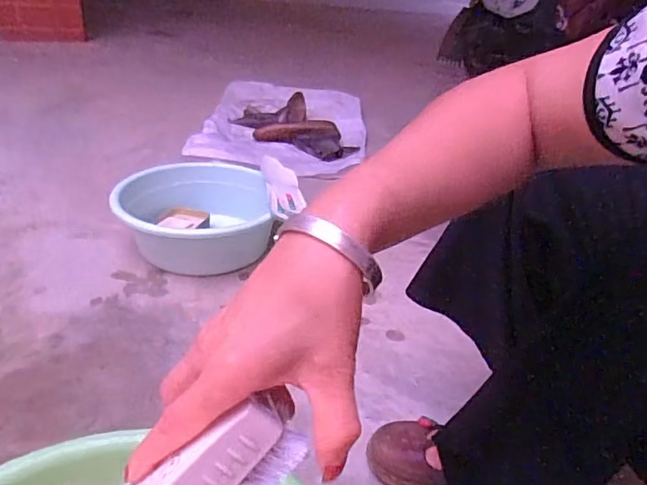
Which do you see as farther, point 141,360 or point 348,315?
point 141,360

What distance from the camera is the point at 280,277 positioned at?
0.759 feet

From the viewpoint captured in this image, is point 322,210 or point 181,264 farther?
point 181,264

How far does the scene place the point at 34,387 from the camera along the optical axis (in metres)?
0.741

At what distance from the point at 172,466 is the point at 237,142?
1438 mm

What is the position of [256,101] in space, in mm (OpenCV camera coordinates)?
(-258, -557, 2173)

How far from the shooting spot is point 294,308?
0.742ft

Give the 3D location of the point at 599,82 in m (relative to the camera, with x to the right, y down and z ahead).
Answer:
(0.140, -0.081, 0.264)

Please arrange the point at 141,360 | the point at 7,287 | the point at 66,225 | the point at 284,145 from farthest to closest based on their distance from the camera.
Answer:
the point at 284,145, the point at 66,225, the point at 7,287, the point at 141,360

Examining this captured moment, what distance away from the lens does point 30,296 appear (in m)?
0.912

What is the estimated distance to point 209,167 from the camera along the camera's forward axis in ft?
3.842

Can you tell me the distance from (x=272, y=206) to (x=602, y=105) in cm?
77.4

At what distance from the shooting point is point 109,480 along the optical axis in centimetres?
48.8

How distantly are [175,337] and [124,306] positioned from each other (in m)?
0.119

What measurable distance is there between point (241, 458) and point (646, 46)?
0.859ft

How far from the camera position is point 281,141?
1680 millimetres

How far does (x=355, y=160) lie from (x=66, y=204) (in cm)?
78.2

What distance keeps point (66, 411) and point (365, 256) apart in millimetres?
626

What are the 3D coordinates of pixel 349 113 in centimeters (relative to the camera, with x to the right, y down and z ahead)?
(11.2, -50.7, 213.5)

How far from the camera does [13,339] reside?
820 mm

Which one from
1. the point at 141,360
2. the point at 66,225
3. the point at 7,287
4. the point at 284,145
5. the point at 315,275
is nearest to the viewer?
the point at 315,275

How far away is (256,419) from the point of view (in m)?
0.231

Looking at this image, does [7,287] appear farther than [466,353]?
Yes
